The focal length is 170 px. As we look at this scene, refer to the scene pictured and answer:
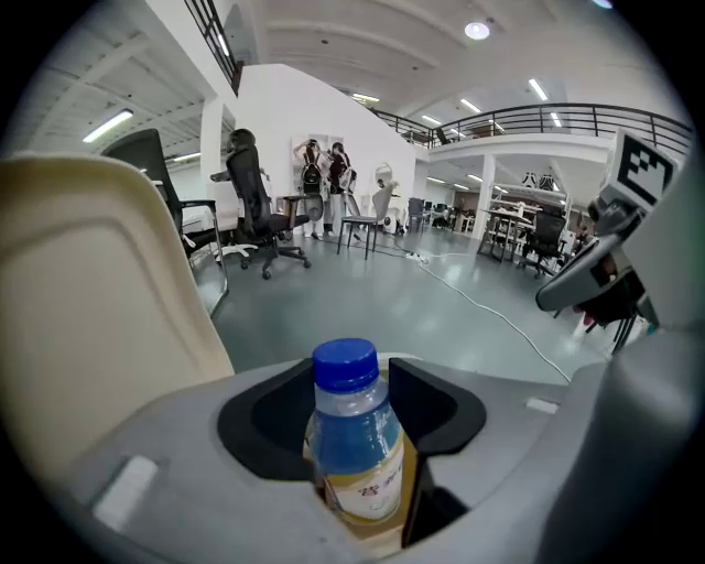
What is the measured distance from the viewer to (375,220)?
1.638 metres

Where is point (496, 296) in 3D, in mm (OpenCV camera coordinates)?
(1284, 166, 1204)

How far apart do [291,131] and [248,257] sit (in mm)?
2711

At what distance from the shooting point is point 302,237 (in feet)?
8.945

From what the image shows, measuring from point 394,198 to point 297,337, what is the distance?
3.637 meters

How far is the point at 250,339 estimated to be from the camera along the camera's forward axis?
71.7 centimetres

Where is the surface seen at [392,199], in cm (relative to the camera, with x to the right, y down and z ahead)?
(92.2, -176.3, 348.9)

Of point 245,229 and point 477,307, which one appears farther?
point 245,229

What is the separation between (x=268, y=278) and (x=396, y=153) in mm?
4002

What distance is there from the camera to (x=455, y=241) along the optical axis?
3.363m

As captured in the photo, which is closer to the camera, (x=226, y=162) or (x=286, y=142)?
(x=226, y=162)

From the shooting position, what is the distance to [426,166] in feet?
18.882

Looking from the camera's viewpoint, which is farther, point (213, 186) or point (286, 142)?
point (286, 142)

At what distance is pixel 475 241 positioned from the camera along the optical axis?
12.341 ft

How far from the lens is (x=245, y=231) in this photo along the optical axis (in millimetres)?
1188

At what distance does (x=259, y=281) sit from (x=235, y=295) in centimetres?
25.2

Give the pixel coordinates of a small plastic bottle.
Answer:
[358,446]

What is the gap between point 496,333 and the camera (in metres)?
0.804
